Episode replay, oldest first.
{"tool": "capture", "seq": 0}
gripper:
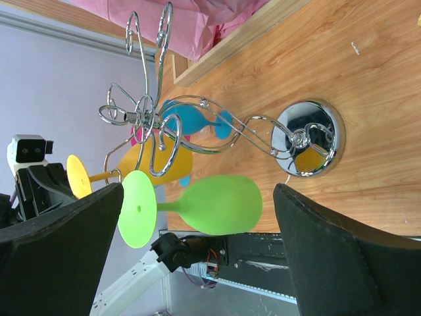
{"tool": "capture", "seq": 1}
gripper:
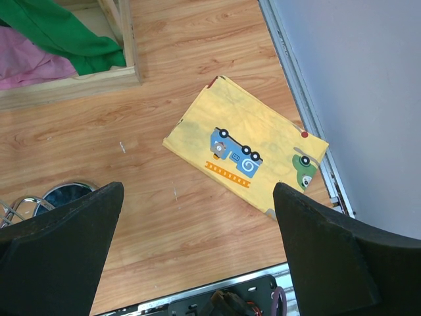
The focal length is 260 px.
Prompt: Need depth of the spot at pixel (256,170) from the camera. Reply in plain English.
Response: The camera is separated from the spot at pixel (256,170) by 19.6 inches.

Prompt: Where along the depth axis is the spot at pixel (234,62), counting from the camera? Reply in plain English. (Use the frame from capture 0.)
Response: The spot at pixel (234,62) has a depth from the camera of 25.7 inches.

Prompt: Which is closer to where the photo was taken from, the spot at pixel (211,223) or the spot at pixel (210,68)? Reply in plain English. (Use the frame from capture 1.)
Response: Out of the spot at pixel (211,223) and the spot at pixel (210,68), closest to the camera is the spot at pixel (211,223).

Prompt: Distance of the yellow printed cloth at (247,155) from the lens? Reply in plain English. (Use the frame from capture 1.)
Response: The yellow printed cloth at (247,155) has a depth from the camera of 19.9 inches.

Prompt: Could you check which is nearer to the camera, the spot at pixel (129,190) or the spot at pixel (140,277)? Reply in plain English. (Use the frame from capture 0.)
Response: Measured from the camera, the closer of the spot at pixel (129,190) and the spot at pixel (140,277) is the spot at pixel (129,190).

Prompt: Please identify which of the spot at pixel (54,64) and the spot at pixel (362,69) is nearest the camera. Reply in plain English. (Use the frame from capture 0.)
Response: Of the spot at pixel (54,64) and the spot at pixel (362,69), the shallower in depth is the spot at pixel (362,69).

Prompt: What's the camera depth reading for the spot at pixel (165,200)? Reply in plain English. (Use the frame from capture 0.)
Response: The spot at pixel (165,200) lies at roughly 37.1 inches from the camera.

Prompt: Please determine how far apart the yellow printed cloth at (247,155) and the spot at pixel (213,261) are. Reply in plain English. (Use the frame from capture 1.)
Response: A string stretched from the yellow printed cloth at (247,155) to the spot at pixel (213,261) would measure 8.2 inches.

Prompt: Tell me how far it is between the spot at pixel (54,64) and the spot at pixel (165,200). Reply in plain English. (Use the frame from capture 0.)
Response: Going straight from the spot at pixel (54,64) to the spot at pixel (165,200) covers 24.4 inches.

